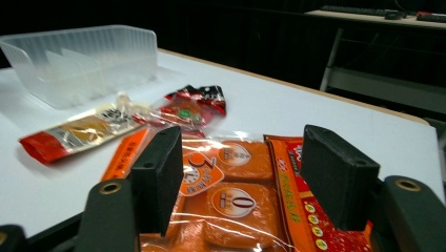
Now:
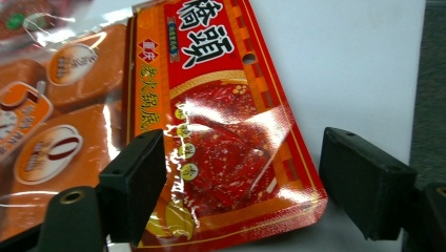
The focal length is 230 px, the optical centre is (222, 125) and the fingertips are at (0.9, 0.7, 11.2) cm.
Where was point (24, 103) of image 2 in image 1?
[203, 166]
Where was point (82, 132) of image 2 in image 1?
[253, 197]
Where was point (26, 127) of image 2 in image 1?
[207, 181]
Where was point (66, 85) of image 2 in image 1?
[232, 165]
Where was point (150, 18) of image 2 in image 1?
[279, 146]
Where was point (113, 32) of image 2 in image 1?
[259, 146]
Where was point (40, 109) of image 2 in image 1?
[215, 173]
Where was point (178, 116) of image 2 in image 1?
[308, 209]
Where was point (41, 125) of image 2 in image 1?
[220, 183]
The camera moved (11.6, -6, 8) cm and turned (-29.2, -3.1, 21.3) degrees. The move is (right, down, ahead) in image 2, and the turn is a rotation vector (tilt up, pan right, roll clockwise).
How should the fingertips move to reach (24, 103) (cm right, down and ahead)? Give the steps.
Same point in image 1: (203, 166)
Lens distortion: small
With the camera's turn undone = (203, 166) rotated by (29.2, 3.1, -21.3) degrees = (209, 50)
Parallax in x = 209 - 24 = 185 px
Pixels from centre = 209 - 222 = -13 px
Depth = (focal length * move right - pixels from centre * move ahead) / parallax = (230 * 11.6 - (-13) * 8) / 185 = (2668 - (-104)) / 185 = 2772 / 185 = 15.0 cm
Right of the camera ≈ -13.1 cm
Down from the camera ≈ -1.5 cm
From the fingertips = (right, down, depth) - fingertips = (-13.1, -1.5, 15.0) - (0.9, 0.7, 11.2) = (-14.0, -2.2, 3.8) cm
Would the fingertips close on that exact spot? no
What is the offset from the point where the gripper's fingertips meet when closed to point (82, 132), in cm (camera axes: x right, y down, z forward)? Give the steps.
Same point in image 1: (253, 197)
Lens distortion: small
With the camera's turn undone = (253, 197) rotated by (29.2, 3.1, -21.3) degrees = (267, 61)
Parallax in x = 267 - 82 = 185 px
Pixels from centre = 267 - 222 = 45 px
Depth = (focal length * move right - pixels from centre * move ahead) / parallax = (230 * 11.6 - 45 * 8) / 185 = (2668 - 360) / 185 = 2308 / 185 = 12.5 cm
Right of the camera = (x - centre x) * depth / focal length = (82 - 222) * 12.5 / 230 = -7.6 cm
Down from the camera = (y - centre y) * depth / focal length = (132 - 125) * 12.5 / 230 = 0.4 cm
From the fingertips = (right, down, depth) - fingertips = (-7.6, 0.4, 12.5) - (0.9, 0.7, 11.2) = (-8.5, -0.3, 1.3) cm
Would the fingertips close on that exact spot? no
